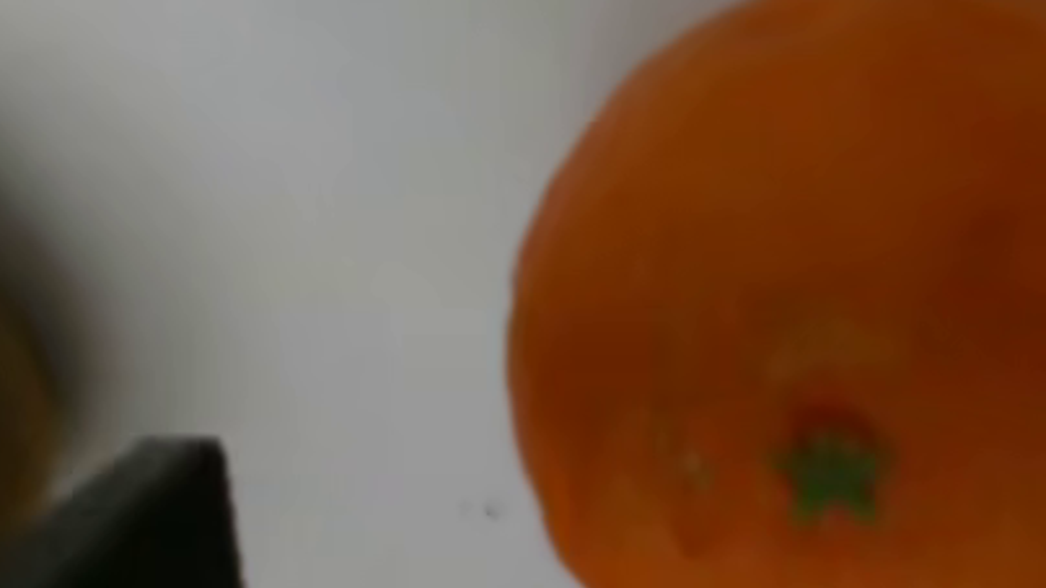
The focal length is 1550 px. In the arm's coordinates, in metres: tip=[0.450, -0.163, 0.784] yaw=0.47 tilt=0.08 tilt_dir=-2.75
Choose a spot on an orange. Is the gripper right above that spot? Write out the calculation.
Orange: pixel (897, 322)
Spot straight below the gripper: (795, 441)
Error right in the image ≈ 0.008 m
Error up in the image ≈ 0.008 m
Image right, in the arm's axes = (cos(yaw), sin(yaw)) = (cos(0.47), sin(0.47)) = (0.892, 0.453)
Image up, in the arm's axes = (-sin(yaw), cos(yaw)) = (-0.453, 0.892)
Move = error right * image right + error up * image up = 0.008 * (0.892, 0.453) + 0.008 * (-0.453, 0.892) = (0.004, 0.011) m
Target = tip + move = (0.450, -0.163) + (0.004, 0.011) = (0.454, -0.152) m
Distance to move = sqrt(0.004^2 + 0.011^2) = 0.012 m
Lined up (within 0.02 m)? 0.012 < 0.02, so yes
